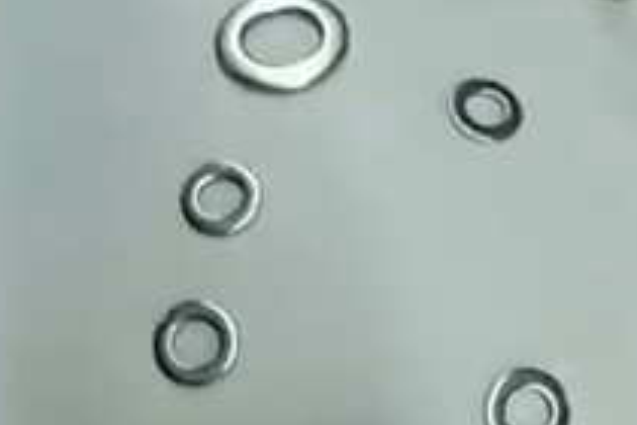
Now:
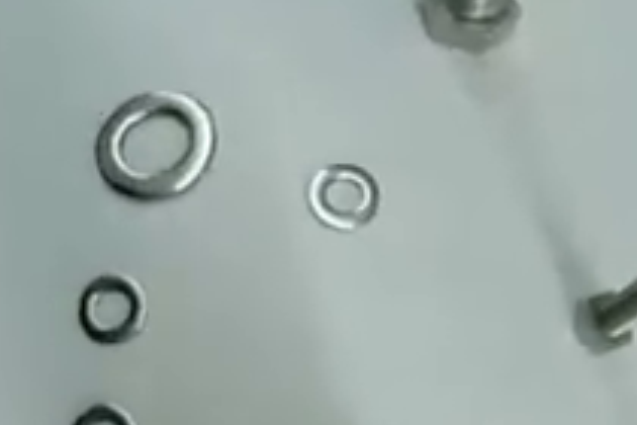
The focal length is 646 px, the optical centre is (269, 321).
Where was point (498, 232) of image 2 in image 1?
out of view
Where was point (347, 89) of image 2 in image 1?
[484, 14]
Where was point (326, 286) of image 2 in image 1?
[462, 198]
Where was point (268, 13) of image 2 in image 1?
out of view
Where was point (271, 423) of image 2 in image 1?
[395, 338]
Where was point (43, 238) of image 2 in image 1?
[147, 122]
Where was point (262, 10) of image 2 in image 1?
out of view
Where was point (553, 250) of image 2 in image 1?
out of view
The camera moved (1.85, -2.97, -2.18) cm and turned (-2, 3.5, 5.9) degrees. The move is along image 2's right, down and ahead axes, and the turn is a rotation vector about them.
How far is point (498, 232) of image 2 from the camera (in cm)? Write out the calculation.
In image 1: out of view, so can't triangulate
Depth by eye: about 17.2 cm
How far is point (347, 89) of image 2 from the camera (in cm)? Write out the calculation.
In image 1: (484, 14)
Lens distortion: too large to triangulate
Depth by eye: about 18.6 cm
